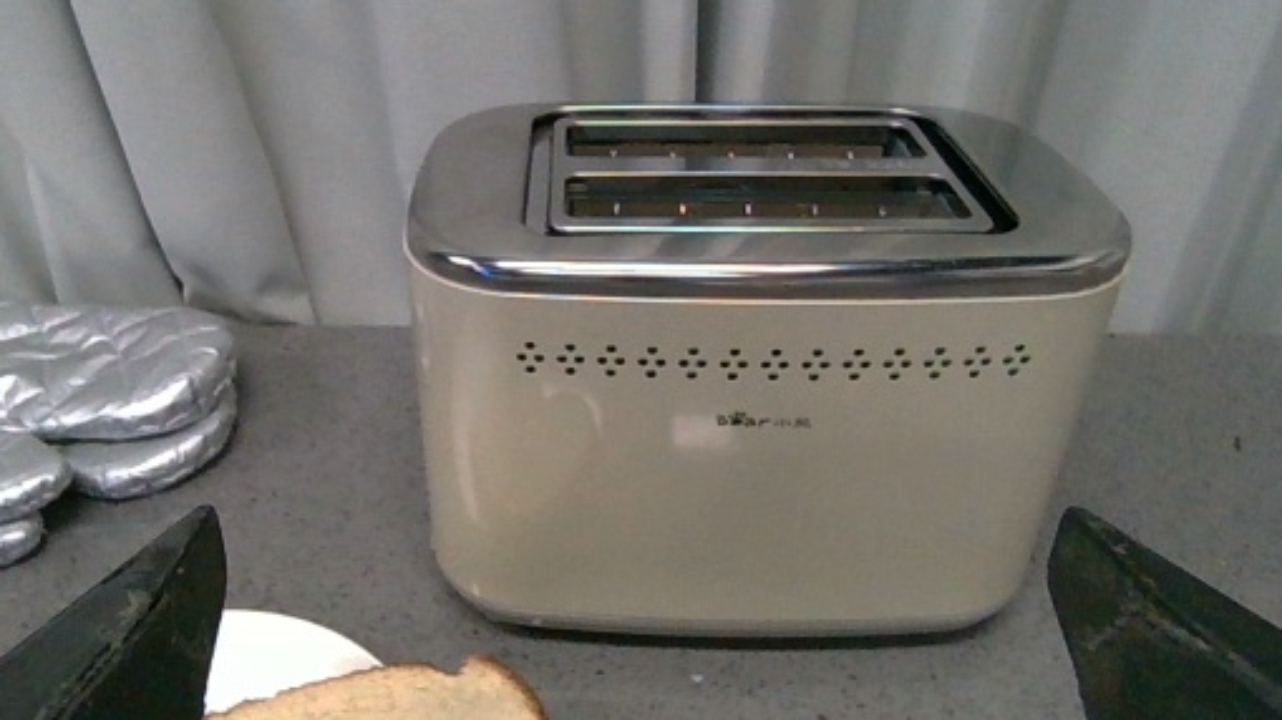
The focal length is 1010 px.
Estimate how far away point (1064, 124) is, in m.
0.59
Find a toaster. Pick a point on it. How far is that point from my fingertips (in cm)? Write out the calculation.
Where the fingertips would meet: at (614, 533), depth ≈ 10.0 cm
Toaster: at (754, 361), depth ≈ 33.0 cm
Forward = object depth − fingertip depth = 33.0 − 10.0 = 23.0 cm
Right of the fingertips ≈ 6.4 cm
Down from the fingertips ≈ -0.5 cm
Straight-line distance = √(forward² + right² + down²) = √(23.0² + 6.4² + (-0.5)²) = 23.9 cm
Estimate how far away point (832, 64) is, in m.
0.58
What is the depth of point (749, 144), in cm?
42.9
